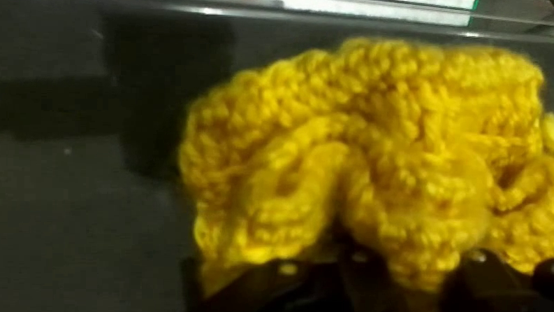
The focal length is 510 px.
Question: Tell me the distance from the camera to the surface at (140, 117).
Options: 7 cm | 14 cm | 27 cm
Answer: 14 cm

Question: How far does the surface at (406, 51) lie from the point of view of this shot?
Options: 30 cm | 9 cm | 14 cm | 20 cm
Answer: 14 cm

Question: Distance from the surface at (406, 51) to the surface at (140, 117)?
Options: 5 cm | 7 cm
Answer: 7 cm

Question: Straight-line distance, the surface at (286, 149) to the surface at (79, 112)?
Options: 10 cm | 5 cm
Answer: 5 cm

